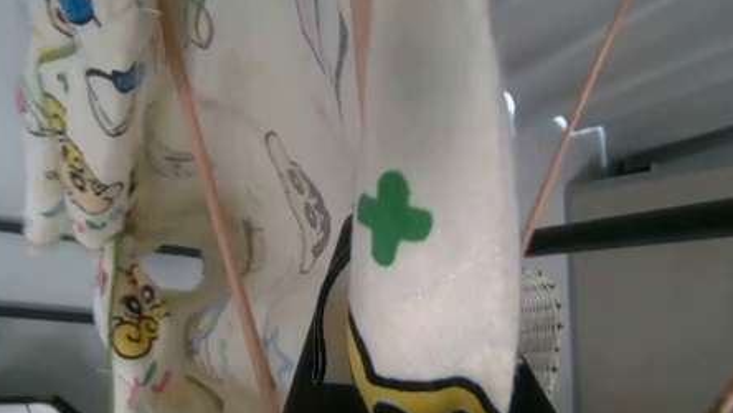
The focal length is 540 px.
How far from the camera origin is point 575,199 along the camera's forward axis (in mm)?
1577

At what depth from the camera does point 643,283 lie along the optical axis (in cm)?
138.0

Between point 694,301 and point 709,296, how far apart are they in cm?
3.5

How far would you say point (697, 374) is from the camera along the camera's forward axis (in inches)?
48.70

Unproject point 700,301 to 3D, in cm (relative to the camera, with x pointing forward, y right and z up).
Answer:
(126.2, 77.5, -22.1)

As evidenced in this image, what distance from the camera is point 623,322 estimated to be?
140.3 cm

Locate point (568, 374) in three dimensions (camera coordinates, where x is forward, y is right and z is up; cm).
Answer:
(145.8, 54.8, -45.6)

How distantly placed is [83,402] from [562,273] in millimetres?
1212

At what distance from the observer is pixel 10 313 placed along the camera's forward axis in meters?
0.874

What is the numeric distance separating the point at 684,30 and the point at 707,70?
20.3cm

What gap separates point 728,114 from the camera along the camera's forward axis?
4.465 ft

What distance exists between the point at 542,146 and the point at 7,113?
127.5 cm

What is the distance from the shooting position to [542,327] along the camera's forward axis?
921 mm

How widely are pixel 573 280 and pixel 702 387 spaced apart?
16.04 inches

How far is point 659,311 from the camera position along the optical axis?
133.4 cm

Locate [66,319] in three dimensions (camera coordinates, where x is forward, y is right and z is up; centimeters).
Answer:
(91.2, -52.8, -19.8)

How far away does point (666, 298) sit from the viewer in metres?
1.325

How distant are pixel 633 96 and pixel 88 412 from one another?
138.4cm
